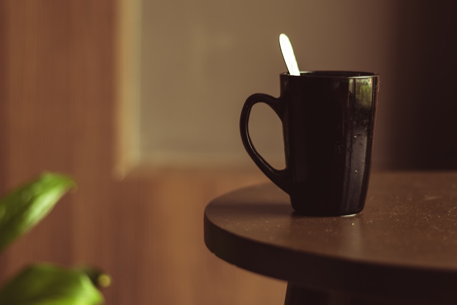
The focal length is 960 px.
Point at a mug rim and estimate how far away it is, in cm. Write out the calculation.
Pixel: (333, 74)
Edges: (281, 73), (379, 74)
Apparent size = sqrt((379 - 281)^2 + (74 - 73)^2) = 98 px
Real size ≈ 8.2 cm
Depth = focal length * real size / apparent size = 960 * 8.2 / 98 = 80.3 cm
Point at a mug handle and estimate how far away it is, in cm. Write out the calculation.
Pixel: (247, 141)
Edges: (254, 94), (284, 191)
Apparent size = sqrt((284 - 254)^2 + (191 - 94)^2) = 102 px
Real size ≈ 8.3 cm
Depth = focal length * real size / apparent size = 960 * 8.3 / 102 = 78.1 cm
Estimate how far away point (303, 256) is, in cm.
66.5
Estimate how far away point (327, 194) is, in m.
0.763
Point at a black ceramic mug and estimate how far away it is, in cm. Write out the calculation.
Pixel: (321, 140)
Edges: (321, 71), (321, 215)
Apparent size = 215 - 71 = 144 px
Real size ≈ 11.4 cm
Depth = focal length * real size / apparent size = 960 * 11.4 / 144 = 76.0 cm
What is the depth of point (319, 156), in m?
0.757
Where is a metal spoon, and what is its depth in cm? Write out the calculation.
Pixel: (289, 55)
Edges: (281, 34), (295, 75)
Apparent size = sqrt((295 - 281)^2 + (75 - 34)^2) = 43 px
Real size ≈ 3.6 cm
Depth = focal length * real size / apparent size = 960 * 3.6 / 43 = 80.4 cm
